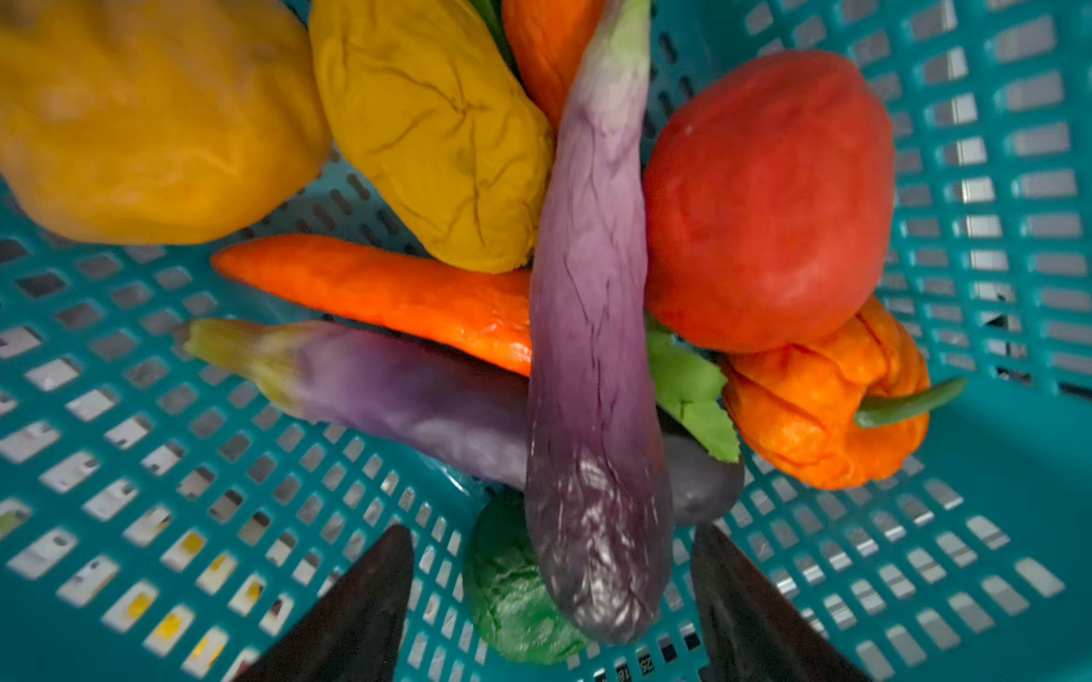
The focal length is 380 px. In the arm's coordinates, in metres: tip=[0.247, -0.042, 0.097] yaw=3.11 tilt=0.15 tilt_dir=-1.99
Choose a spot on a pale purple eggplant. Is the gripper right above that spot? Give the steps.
Pale purple eggplant: pixel (600, 524)
Going straight down, the gripper lands at: (546, 528)
Offset right in the picture ≈ 0.013 m
Offset up in the picture ≈ 0.005 m
Picture right, in the arm's axes = (cos(yaw), sin(yaw)) = (cos(3.11), sin(3.11)) = (-1.000, 0.032)
Picture up, in the arm's axes = (-sin(yaw), cos(yaw)) = (-0.032, -1.000)
Move = offset right * picture right + offset up * picture up = 0.013 * (-1.000, 0.032) + 0.005 * (-0.032, -1.000) = (-0.013, -0.005) m
Goal = tip + move = (0.247, -0.042) + (-0.013, -0.005) = (0.234, -0.047) m
Length of the move = sqrt((-0.013)^2 + (-0.005)^2) = 0.014 m
Lined up (within 0.02 m)? 0.014 < 0.02, so yes
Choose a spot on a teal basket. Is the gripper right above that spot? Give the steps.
Teal basket: pixel (191, 510)
Going straight down, the gripper lands at: (546, 528)
Offset right in the picture ≈ -0.101 m
Offset up in the picture ≈ -0.004 m
Picture right, in the arm's axes = (cos(yaw), sin(yaw)) = (cos(3.11), sin(3.11)) = (-1.000, 0.032)
Picture up, in the arm's axes = (-sin(yaw), cos(yaw)) = (-0.032, -1.000)
Move = offset right * picture right + offset up * picture up = -0.101 * (-1.000, 0.032) + (-0.004) * (-0.032, -1.000) = (0.101, 0.001) m
Goal = tip + move = (0.247, -0.042) + (0.101, 0.001) = (0.348, -0.041) m
Length of the move = sqrt(0.101^2 + 0.001^2) = 0.101 m
Lined up (within 0.02 m)? 0.101 >= 0.02, so no
